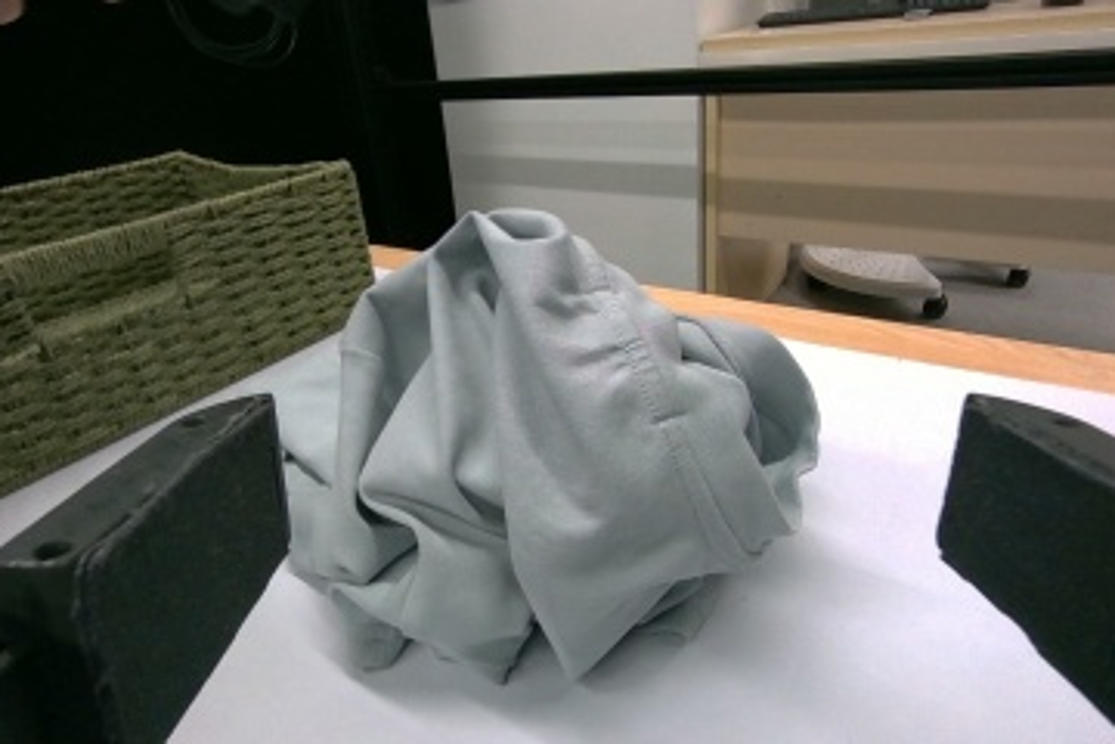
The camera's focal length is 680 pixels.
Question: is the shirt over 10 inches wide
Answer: no

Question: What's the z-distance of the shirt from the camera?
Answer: 7.6 inches

